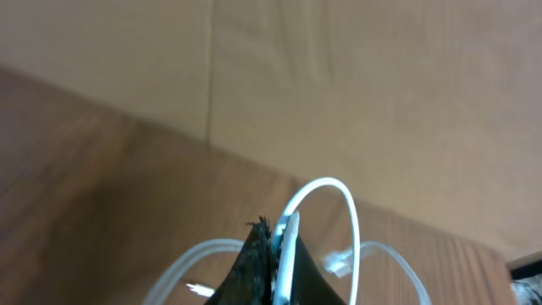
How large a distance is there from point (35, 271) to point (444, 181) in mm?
391

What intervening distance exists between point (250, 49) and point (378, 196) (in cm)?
22.4

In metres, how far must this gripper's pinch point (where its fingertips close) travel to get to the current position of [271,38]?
0.178

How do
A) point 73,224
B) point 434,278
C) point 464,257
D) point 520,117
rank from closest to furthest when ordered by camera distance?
point 520,117
point 73,224
point 434,278
point 464,257

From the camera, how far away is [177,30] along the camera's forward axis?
0.239 meters

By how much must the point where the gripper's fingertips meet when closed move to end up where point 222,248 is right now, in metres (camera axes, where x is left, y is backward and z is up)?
(0.046, -0.181, -0.063)

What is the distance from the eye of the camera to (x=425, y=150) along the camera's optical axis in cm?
25.9

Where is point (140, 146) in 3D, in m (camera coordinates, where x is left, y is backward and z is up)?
(0.156, -0.334, 0.005)

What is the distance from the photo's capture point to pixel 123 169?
31.0 cm

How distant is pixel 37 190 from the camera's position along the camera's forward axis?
27.9 centimetres

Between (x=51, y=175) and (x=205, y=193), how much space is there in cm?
16.4

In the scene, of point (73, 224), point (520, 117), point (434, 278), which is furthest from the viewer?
point (434, 278)

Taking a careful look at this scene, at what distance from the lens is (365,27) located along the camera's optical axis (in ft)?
0.640

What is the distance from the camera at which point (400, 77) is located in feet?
0.703

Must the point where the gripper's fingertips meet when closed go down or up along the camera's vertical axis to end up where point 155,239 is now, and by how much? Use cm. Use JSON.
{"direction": "down", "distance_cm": 5.2}

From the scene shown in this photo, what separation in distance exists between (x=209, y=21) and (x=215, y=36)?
12mm

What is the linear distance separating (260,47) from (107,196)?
0.721ft

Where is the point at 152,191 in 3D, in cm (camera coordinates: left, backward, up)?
(12.8, -30.0, -4.5)

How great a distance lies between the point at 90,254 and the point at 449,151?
34.4cm

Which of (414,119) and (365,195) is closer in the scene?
(414,119)

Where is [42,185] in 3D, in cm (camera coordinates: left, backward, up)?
(23.5, -28.3, -3.6)

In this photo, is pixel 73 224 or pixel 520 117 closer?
pixel 520 117

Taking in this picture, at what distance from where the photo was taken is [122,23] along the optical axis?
24.9cm

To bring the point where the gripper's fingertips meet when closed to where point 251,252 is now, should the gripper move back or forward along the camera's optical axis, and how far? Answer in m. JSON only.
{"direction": "back", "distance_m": 0.018}

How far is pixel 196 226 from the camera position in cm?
28.6

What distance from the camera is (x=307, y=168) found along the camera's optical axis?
1.071ft

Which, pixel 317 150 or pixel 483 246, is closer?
pixel 317 150
